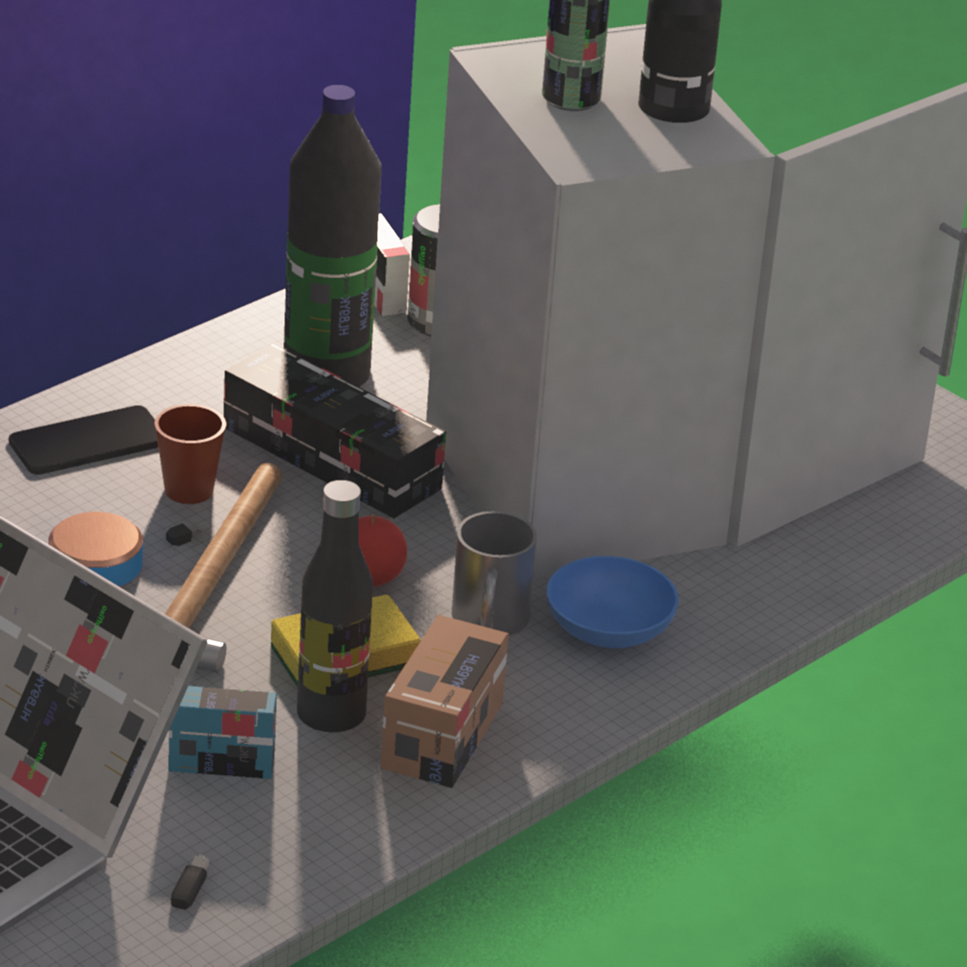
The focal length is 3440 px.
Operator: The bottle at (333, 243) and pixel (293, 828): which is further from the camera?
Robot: That would be the bottle at (333, 243).
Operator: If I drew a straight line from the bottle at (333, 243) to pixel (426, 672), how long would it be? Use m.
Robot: That's roughly 0.56 m.
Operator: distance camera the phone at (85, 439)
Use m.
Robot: 3.28 m or so.
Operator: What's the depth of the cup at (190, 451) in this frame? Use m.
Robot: That's 3.17 m.
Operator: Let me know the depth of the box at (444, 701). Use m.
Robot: 2.87 m from the camera.
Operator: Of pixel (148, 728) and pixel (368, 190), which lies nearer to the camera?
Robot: Pixel (148, 728) is in front.
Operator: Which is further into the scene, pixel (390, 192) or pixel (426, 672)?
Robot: Pixel (390, 192) lies farther out.
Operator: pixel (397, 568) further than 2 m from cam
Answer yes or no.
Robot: Yes.
